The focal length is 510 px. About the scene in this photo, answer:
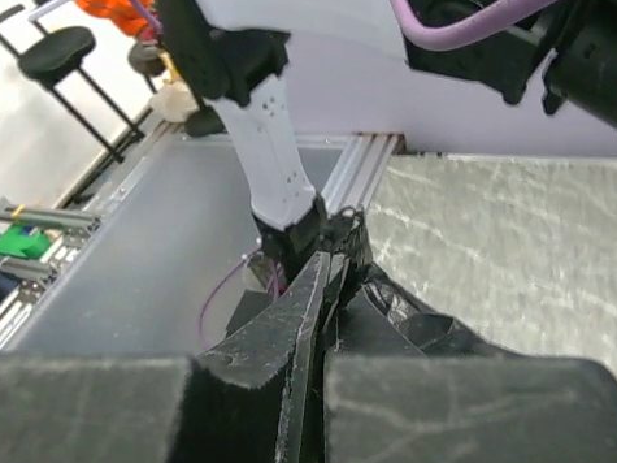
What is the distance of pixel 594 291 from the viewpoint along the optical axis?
57.5 centimetres

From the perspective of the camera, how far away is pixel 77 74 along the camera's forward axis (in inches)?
94.63

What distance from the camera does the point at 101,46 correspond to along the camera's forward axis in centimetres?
246.4

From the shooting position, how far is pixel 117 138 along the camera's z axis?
258.8cm

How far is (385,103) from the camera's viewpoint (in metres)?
0.838

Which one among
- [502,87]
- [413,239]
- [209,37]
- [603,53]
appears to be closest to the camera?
[603,53]

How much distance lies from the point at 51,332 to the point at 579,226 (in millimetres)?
792

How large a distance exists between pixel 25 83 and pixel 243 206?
6.283ft

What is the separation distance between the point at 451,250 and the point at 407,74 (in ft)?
0.941

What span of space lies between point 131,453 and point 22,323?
3.137 ft

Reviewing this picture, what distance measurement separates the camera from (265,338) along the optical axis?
8.7 cm

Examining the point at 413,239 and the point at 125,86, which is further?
the point at 125,86

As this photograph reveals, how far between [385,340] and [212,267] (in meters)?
0.744

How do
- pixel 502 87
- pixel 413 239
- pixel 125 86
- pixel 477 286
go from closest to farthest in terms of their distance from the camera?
pixel 502 87 → pixel 477 286 → pixel 413 239 → pixel 125 86

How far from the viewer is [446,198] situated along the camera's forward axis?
0.749m

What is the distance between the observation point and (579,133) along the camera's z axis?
2.372ft

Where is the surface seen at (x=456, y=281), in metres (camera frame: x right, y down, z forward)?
(0.190, 0.064, 0.648)

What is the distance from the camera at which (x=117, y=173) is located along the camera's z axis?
108.7 cm

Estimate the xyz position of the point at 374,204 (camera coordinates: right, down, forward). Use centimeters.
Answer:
(10.3, -4.2, 78.8)

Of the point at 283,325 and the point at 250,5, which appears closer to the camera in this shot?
the point at 283,325

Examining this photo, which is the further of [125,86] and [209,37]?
[125,86]

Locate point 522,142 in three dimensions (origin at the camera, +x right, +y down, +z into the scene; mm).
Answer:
(340, -141, 778)

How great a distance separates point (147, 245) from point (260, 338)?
2.800 ft
